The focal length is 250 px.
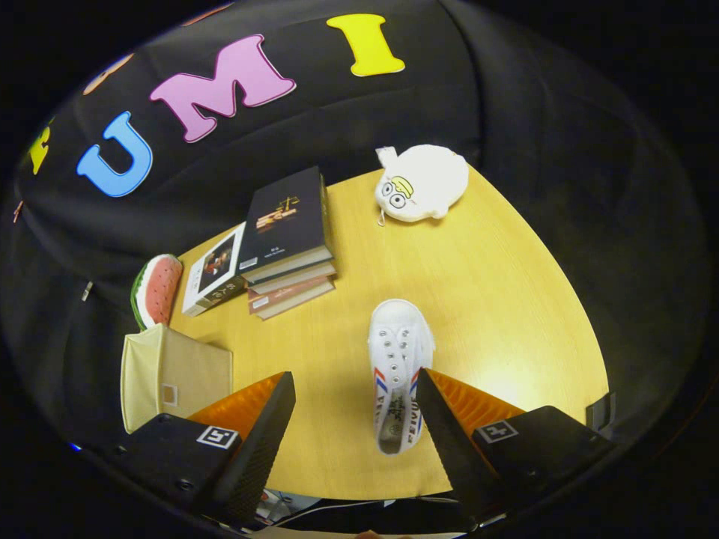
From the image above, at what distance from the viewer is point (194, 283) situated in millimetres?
542

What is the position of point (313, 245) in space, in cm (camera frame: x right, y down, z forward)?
(-6.6, -3.9, 34.7)

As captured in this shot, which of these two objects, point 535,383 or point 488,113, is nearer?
point 535,383

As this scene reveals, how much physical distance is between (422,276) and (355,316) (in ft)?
0.438

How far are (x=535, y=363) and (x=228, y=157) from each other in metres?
0.899

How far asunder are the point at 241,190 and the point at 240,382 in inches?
25.47

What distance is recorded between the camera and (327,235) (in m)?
0.379

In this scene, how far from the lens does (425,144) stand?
704 mm

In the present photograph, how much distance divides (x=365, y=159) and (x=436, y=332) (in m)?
0.645

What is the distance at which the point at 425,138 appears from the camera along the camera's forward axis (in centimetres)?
68.5

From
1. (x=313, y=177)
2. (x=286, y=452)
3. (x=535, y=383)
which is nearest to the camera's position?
(x=535, y=383)

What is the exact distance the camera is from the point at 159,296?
534 millimetres

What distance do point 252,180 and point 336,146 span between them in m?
0.291

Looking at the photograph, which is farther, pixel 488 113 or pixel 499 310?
pixel 488 113

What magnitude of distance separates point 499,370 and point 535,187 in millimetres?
739

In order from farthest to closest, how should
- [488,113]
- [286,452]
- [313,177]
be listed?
[488,113] > [313,177] > [286,452]

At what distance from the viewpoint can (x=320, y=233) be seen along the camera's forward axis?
0.357m

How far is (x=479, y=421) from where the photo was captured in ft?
0.242

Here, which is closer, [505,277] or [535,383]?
[535,383]

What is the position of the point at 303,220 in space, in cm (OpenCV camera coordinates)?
(-9.3, -9.4, 39.6)

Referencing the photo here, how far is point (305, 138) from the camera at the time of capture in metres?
0.616

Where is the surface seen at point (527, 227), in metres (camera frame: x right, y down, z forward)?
(0.305, -0.090, 0.366)

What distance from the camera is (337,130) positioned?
61.6 centimetres
